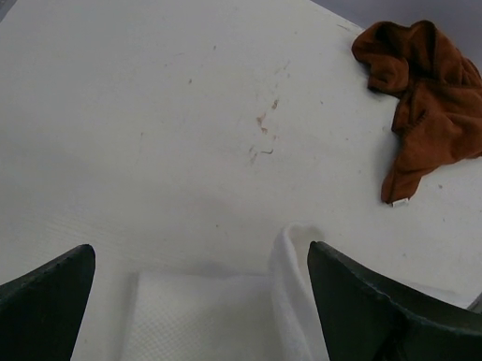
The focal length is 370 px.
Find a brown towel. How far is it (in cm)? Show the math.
Location: (447, 122)
Edges: (418, 22), (447, 164)
Span in pixels = √((447 - 418)² + (164 - 22)²) = 145 px
True span ≈ 19.4 cm
Distance = focal length × true span / span in pixels = 370 × 19.4 / 145 = 49.5 cm
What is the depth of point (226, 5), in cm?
47.7
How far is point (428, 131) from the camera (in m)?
0.46
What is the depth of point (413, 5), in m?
0.51
